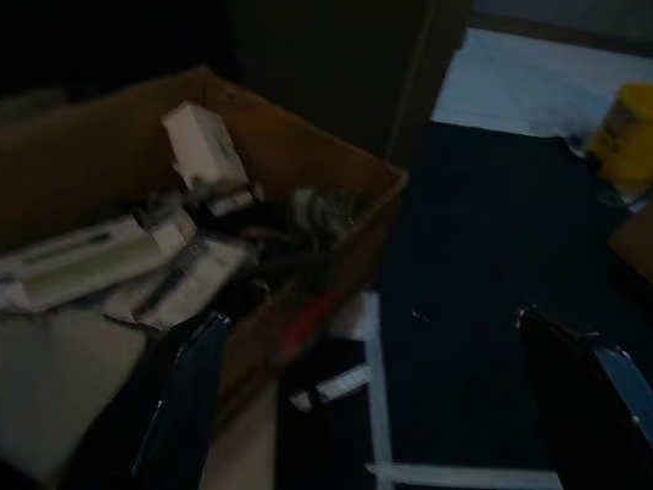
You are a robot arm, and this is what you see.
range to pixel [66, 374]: 40.4 cm.
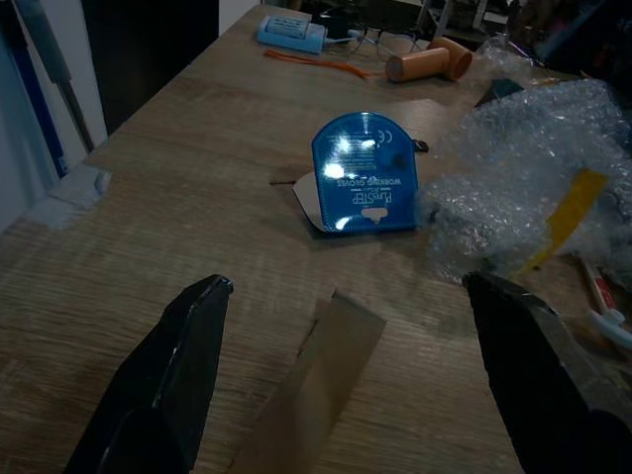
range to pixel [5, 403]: 15.0 cm.
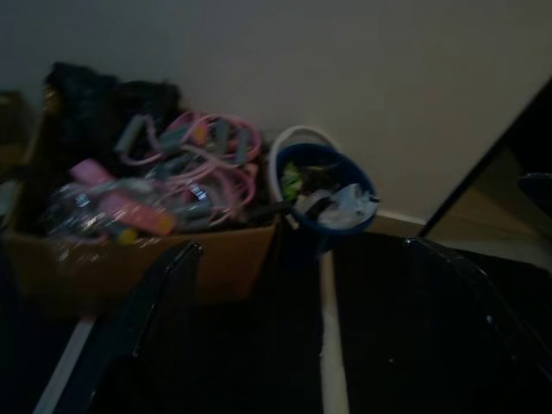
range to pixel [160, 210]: 67.0 cm.
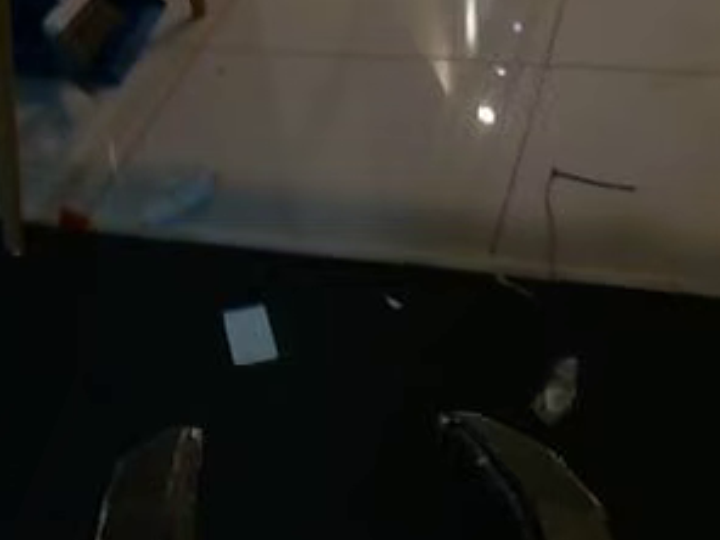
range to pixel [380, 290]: 116.4 cm.
